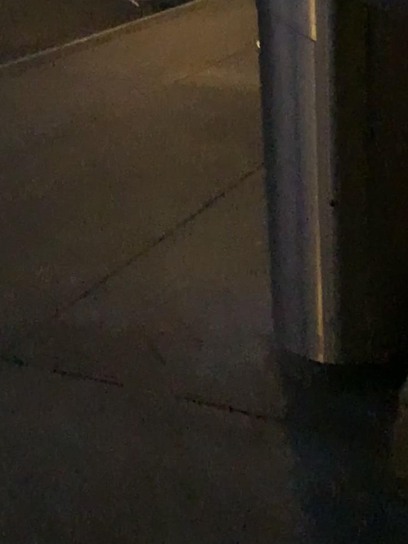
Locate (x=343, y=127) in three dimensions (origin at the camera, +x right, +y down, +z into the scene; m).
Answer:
(0.36, -0.37, 2.26)

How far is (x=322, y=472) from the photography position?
2265mm

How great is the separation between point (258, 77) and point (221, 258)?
1.21 metres

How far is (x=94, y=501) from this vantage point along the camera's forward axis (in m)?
2.23

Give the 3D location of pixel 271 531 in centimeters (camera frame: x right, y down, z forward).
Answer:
(16, 60, 210)

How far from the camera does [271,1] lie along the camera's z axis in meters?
2.26

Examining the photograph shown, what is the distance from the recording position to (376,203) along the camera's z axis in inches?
93.7

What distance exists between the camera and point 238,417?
2506 millimetres

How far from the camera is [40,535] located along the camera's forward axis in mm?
2145

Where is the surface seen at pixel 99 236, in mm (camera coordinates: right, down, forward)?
(-430, -146, 3727)

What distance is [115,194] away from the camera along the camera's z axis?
4133mm

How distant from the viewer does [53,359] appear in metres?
2.87

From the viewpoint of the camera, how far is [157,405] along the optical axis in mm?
2593
